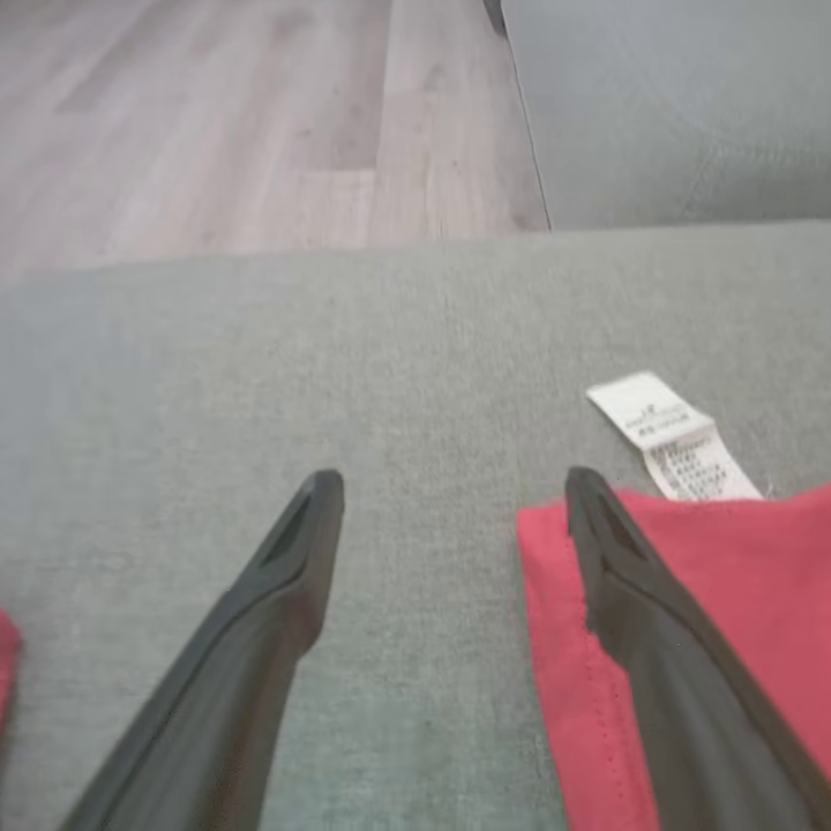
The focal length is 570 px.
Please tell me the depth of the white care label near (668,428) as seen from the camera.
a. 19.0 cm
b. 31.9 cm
a. 19.0 cm
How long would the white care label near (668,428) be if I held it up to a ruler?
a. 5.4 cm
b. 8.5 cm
a. 5.4 cm
